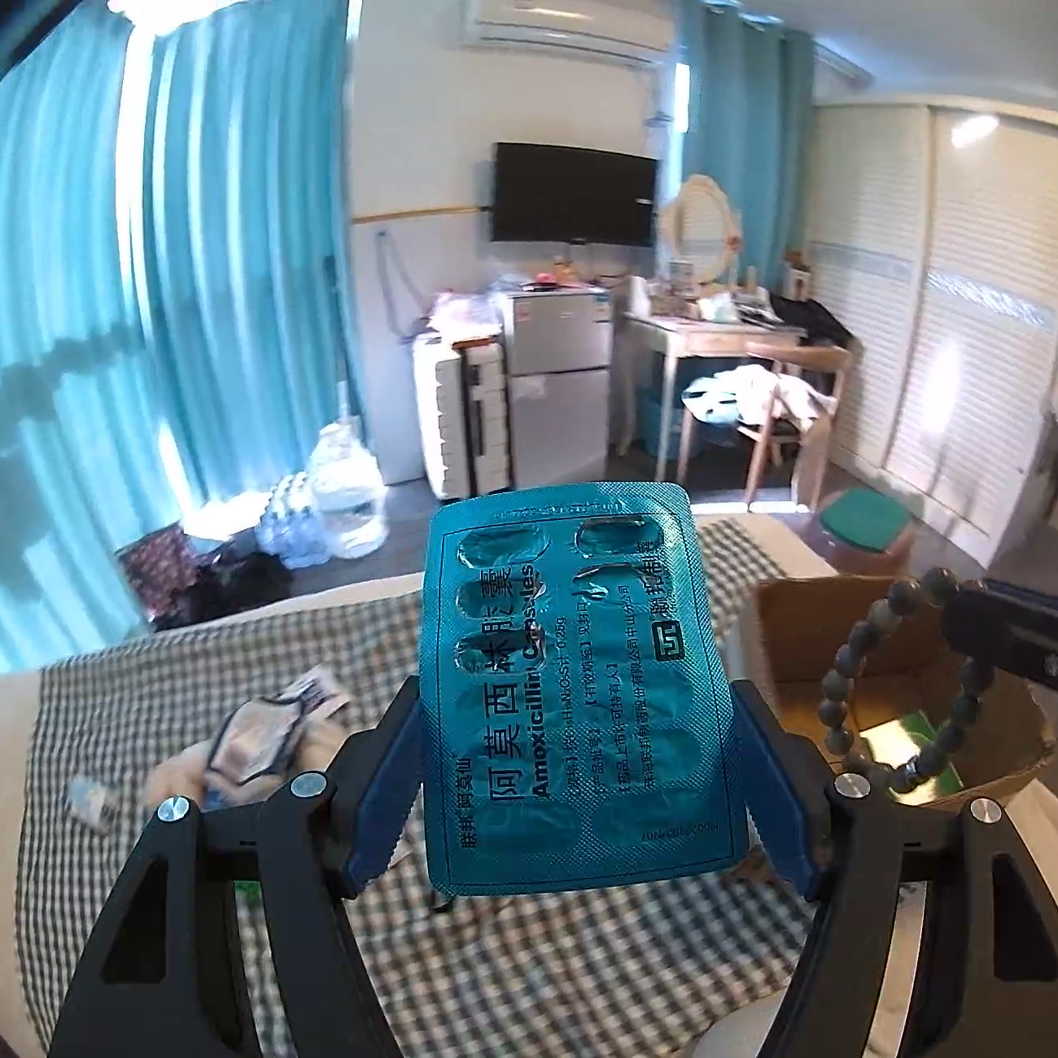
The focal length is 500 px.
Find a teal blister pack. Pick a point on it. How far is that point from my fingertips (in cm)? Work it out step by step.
Where the fingertips would meet: pixel (578, 689), depth ≈ 13.1 cm
Teal blister pack: pixel (570, 684), depth ≈ 10.0 cm
Forward = object depth − fingertip depth = 10.0 − 13.1 = -3.1 cm
Right of the fingertips ≈ -0.2 cm
Down from the fingertips ≈ -0.9 cm
Total distance = √(forward² + right² + down²) = √((-3.1)² + (-0.2)² + (-0.9)²) = 3.2 cm
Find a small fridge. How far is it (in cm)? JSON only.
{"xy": [558, 383], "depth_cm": 174.8}
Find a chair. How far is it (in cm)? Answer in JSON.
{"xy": [786, 408], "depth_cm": 160.9}
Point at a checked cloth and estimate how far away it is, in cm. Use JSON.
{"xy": [518, 977], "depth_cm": 27.0}
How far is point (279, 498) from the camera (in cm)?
157.7
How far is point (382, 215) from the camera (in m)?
1.460
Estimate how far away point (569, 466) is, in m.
1.977
